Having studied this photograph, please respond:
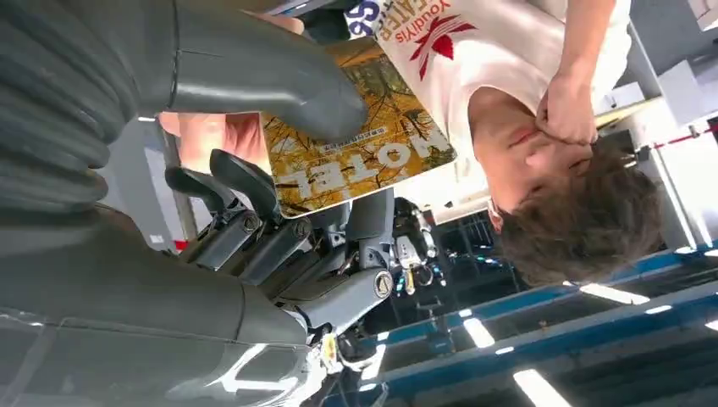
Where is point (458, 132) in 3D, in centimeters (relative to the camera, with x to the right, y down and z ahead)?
(18.1, -13.5, 67.1)

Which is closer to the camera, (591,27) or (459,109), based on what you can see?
(591,27)

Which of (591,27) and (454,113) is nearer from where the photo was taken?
(591,27)

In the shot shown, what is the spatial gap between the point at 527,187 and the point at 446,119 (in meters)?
0.201

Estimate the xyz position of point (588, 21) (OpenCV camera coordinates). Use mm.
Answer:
(300, -241, 474)

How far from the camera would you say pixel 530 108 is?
63.0 cm

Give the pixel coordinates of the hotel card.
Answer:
[360,149]

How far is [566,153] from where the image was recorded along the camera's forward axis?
0.526 meters

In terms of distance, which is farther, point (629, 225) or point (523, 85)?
point (523, 85)

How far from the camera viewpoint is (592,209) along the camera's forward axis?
0.481 metres

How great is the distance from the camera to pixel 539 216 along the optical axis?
1.704 ft

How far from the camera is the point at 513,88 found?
63.4 cm

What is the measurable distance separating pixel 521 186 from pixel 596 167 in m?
0.100

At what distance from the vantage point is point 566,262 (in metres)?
0.488

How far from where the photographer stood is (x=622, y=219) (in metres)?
0.455

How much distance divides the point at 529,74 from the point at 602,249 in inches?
13.03

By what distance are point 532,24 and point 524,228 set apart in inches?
13.97

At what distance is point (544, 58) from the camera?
2.063 ft
